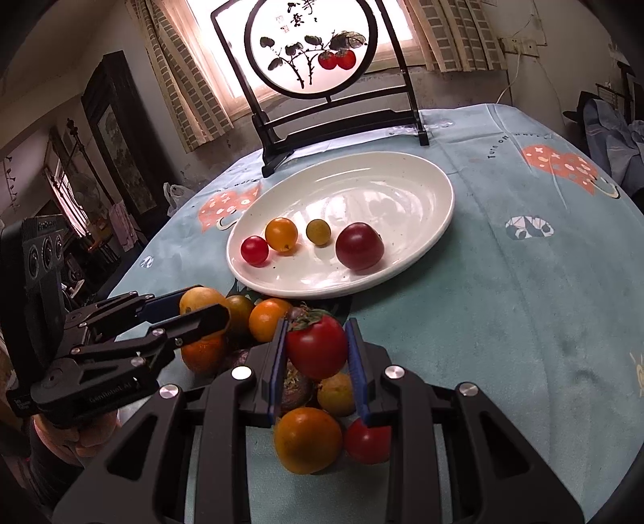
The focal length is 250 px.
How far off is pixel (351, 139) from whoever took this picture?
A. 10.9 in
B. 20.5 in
B
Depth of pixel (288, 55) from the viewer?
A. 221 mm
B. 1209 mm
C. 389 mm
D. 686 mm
C
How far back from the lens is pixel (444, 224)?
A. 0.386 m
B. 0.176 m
B
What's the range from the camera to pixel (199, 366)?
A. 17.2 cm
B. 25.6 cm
A
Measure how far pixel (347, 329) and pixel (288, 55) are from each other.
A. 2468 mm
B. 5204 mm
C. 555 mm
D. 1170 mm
C
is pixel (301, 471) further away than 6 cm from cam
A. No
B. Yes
B
